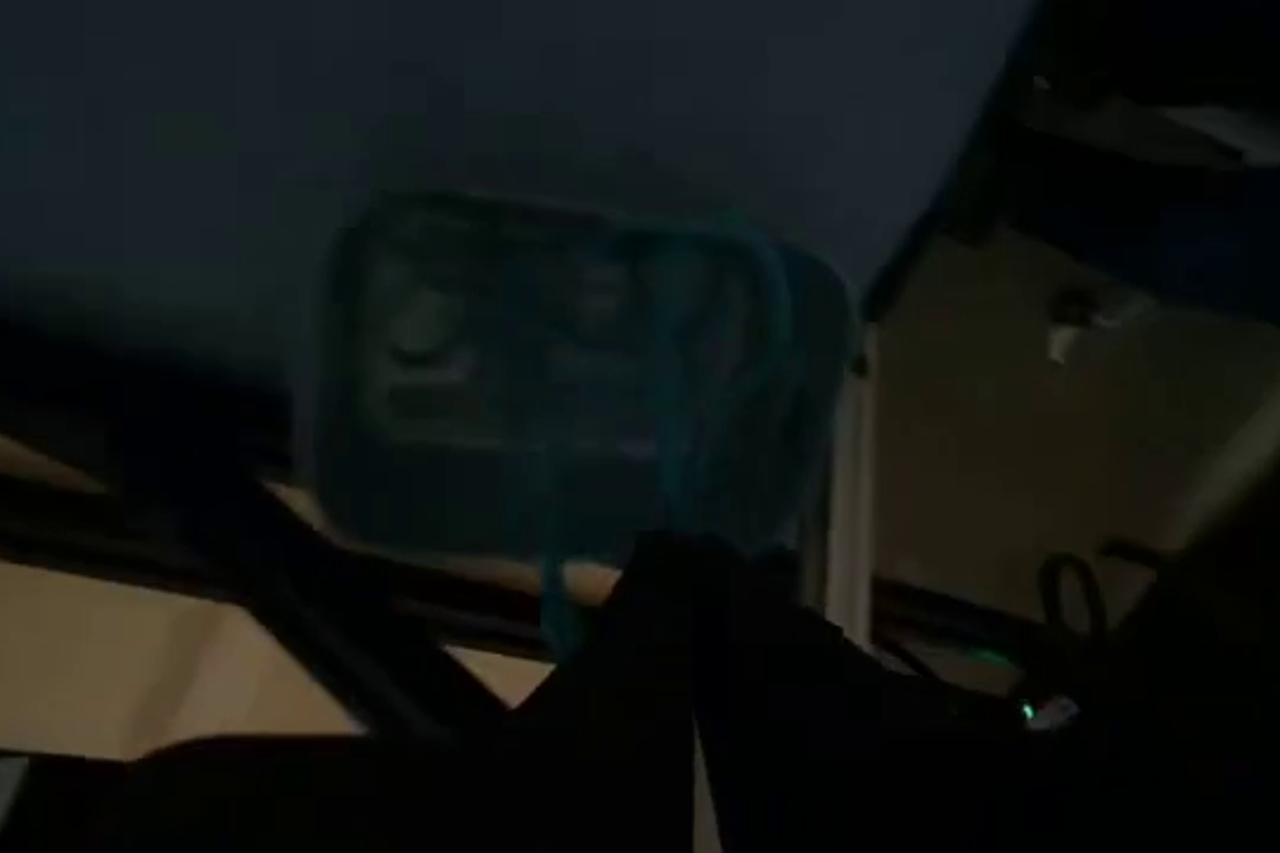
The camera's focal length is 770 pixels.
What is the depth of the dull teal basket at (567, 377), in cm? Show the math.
Real size ≈ 10.4 cm
Opposite edges: (558, 550), (589, 212)
Apparent size = √((589 − 558)² + (550 − 212)²) = 339 px
Distance from the camera = focal length × real size / apparent size = 770 × 10.4 / 339 = 23.6 cm
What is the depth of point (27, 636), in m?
0.282
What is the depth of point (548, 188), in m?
0.241
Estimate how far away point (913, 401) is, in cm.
133.9
